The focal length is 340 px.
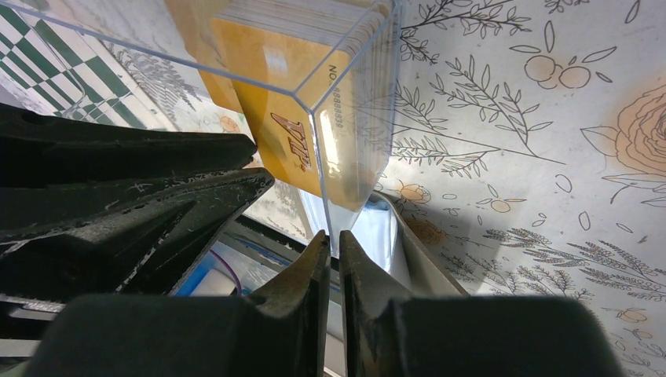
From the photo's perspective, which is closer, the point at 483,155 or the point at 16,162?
the point at 16,162

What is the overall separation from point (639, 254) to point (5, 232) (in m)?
0.23

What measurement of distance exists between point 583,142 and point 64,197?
176 mm

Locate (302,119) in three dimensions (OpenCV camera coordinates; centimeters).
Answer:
(-1.3, -2.7, 12.8)

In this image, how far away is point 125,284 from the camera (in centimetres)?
13.2

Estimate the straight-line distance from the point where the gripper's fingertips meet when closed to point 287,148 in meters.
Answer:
0.04

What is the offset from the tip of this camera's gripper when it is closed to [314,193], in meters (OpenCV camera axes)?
(-0.010, -0.018, 0.019)

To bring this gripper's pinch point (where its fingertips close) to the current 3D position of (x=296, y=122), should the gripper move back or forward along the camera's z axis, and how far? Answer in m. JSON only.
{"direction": "back", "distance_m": 0.018}

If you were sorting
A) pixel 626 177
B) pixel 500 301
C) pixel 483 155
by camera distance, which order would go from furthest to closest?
pixel 483 155 → pixel 626 177 → pixel 500 301

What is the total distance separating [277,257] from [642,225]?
38.2 cm

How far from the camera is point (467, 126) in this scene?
14.2 centimetres

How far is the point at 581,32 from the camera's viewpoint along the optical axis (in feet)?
0.32

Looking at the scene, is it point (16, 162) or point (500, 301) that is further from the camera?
point (16, 162)

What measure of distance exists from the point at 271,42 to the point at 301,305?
0.08 metres

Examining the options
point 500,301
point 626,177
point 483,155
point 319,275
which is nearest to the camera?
point 500,301

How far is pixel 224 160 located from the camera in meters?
0.16

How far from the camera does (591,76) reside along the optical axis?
0.342ft

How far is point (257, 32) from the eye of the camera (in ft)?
0.35

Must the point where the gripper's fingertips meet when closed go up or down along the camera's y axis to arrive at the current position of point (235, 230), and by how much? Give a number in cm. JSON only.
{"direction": "down", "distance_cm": 3.3}

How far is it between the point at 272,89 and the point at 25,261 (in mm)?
97

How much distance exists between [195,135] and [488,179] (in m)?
0.13

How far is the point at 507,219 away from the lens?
0.570ft

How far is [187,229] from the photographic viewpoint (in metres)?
0.14

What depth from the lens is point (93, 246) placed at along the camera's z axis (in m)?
0.12

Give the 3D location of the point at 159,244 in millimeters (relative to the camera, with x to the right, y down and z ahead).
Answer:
(-71, 21, 136)

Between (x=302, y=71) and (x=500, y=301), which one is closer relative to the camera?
(x=500, y=301)

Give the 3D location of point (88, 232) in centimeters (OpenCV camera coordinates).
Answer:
(-8.7, 1.4, 11.8)
